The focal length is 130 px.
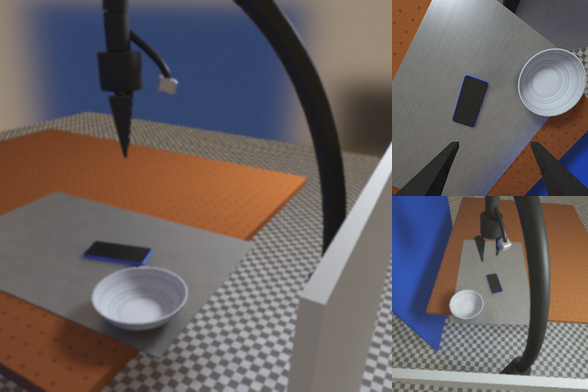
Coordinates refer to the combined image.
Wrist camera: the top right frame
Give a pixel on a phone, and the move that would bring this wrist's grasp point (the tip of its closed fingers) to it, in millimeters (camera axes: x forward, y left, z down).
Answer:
[470, 100], offset (261, 61, -35)

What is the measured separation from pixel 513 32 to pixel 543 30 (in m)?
0.723

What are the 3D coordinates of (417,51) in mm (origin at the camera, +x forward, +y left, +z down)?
(367, 192, -123)

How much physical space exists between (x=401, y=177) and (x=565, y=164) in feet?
2.139

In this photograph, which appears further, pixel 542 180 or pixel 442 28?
pixel 542 180

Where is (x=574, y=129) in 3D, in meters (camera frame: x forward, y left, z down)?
(0.411, -0.265, 0.098)

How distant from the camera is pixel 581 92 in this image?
1.096 feet

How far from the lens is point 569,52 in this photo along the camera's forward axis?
310 millimetres

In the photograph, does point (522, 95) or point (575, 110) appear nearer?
point (522, 95)

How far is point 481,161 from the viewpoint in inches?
17.60

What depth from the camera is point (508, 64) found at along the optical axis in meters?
0.367

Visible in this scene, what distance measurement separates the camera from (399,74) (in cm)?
38.4

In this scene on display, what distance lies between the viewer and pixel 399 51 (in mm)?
372

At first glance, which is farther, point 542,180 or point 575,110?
point 542,180

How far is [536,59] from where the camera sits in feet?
1.107

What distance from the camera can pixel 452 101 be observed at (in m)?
0.399

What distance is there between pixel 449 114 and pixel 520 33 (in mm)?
300

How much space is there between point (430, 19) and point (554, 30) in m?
0.759

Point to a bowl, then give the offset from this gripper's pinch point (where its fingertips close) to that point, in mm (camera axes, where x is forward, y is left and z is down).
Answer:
(552, 82), offset (243, -171, -88)
